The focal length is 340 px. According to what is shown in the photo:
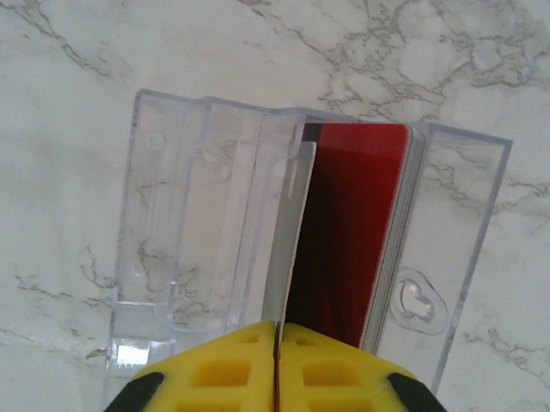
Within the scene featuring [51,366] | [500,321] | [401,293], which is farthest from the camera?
[500,321]

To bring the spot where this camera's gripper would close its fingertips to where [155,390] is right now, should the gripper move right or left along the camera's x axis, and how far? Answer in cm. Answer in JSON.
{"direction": "left", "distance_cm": 2.1}

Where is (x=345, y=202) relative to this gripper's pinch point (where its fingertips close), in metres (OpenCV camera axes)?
(0.020, -0.038, 0.006)

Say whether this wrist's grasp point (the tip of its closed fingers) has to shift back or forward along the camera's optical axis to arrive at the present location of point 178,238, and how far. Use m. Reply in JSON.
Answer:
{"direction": "forward", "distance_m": 0.073}

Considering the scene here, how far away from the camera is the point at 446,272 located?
208 mm

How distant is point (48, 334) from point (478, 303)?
0.250 metres

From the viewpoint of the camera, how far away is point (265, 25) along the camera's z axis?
0.508ft

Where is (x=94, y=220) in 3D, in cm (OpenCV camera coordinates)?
(-8.3, 0.5, 15.6)

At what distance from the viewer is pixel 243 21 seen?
0.152 metres

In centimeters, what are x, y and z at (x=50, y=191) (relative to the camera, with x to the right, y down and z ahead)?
(-10.0, -0.8, 14.9)

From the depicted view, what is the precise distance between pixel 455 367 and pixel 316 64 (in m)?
0.215

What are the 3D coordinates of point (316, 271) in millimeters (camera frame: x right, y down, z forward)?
(14, 21, 111)

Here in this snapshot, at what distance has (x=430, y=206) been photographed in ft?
0.642

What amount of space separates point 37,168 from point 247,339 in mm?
127

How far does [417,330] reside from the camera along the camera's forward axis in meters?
0.213

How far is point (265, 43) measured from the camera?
15.6 cm

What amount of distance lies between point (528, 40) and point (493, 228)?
0.109m

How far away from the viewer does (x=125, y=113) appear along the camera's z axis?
0.490 ft

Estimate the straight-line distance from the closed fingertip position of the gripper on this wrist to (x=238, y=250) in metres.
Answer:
0.085

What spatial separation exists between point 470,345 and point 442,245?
81 mm

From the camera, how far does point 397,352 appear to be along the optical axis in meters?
0.213

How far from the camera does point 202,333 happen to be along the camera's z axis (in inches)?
7.09

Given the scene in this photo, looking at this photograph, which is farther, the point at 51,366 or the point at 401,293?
the point at 401,293

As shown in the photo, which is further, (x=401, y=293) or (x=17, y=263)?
(x=401, y=293)

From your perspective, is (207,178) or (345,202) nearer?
(345,202)

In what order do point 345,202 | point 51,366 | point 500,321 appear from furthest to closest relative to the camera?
point 500,321 > point 51,366 > point 345,202

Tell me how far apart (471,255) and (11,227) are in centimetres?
24.8
